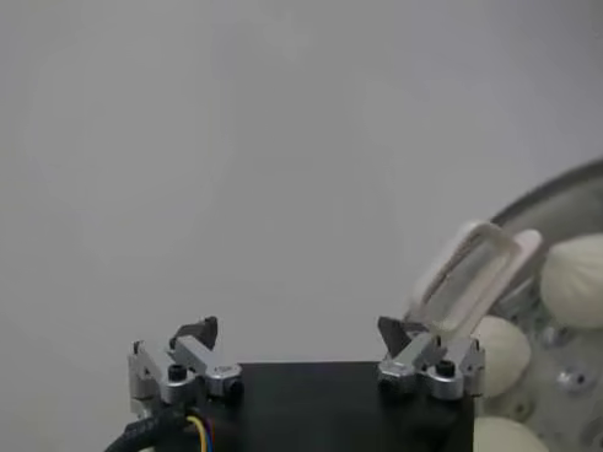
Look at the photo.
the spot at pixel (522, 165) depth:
26 inches.
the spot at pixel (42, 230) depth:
21 inches.
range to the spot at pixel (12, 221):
21 inches.
